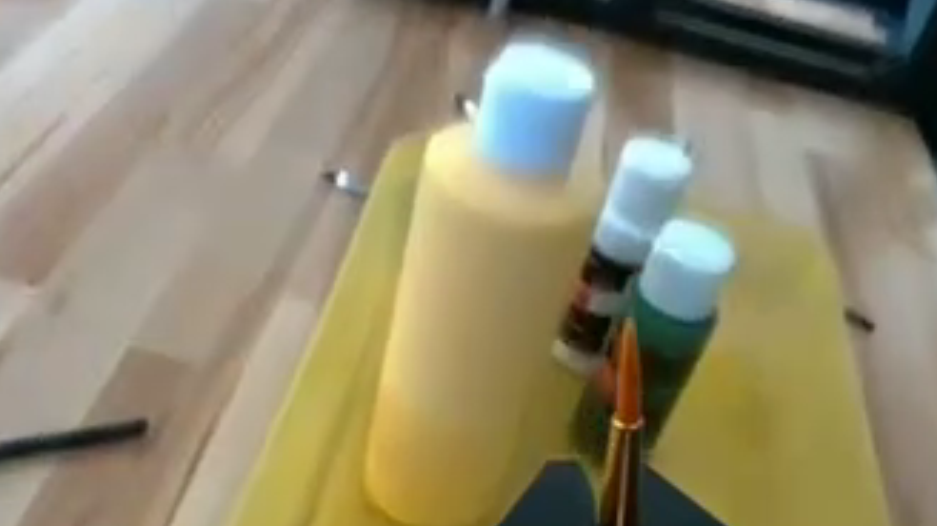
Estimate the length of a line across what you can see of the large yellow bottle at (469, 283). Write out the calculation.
Real size: about 4.7 cm
Endpoints: (401, 270), (566, 303)
Size in pixels = sqrt((566 - 401)^2 + (303 - 270)^2) = 168 px
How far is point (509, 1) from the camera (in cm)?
64.0
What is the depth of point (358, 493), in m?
0.324
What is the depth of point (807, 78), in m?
0.660
